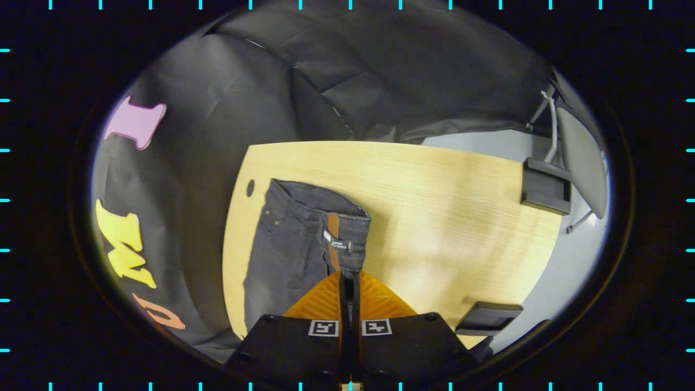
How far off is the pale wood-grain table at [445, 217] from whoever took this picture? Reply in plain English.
I'd say 174 mm.
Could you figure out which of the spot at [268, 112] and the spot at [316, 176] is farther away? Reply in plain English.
The spot at [268, 112] sits farther back.
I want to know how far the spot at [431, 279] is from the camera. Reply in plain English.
I'd say 165 mm.
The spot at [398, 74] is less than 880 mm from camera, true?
yes
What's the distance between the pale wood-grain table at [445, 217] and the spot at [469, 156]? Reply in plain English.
Roughly 91 mm.
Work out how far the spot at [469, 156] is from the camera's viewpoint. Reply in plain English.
The spot at [469, 156] sits about 168 mm away.
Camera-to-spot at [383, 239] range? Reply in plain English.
It's about 209 mm away.
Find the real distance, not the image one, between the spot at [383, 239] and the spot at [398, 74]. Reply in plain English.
I get 659 mm.
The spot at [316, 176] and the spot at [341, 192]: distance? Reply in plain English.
Estimated: 66 mm.
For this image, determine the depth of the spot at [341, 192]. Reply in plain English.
It's roughly 259 mm from the lens.
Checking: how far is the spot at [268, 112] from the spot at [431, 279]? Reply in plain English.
~709 mm
